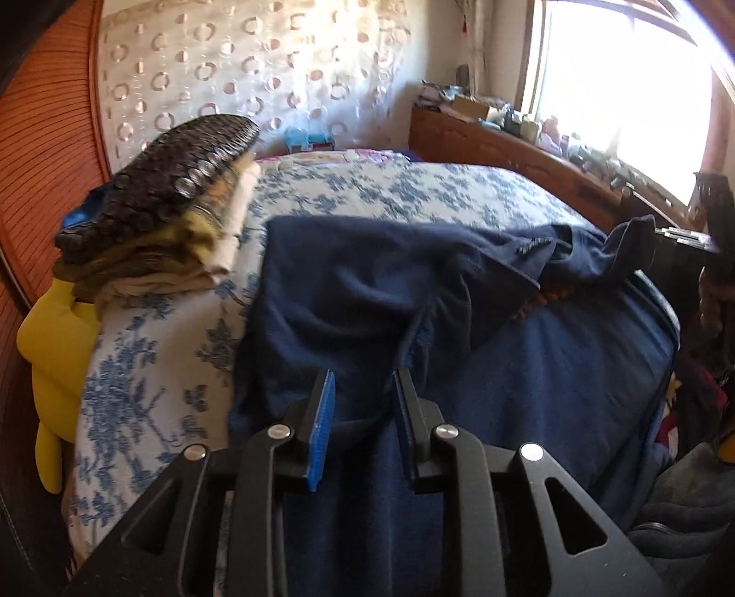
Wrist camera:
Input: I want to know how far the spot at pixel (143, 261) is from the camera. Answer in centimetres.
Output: 16.3 centimetres
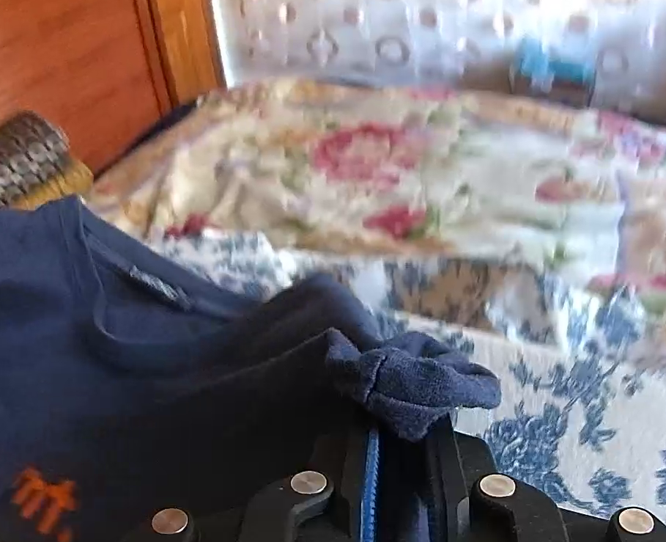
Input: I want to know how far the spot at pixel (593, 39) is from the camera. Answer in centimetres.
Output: 135.9 centimetres
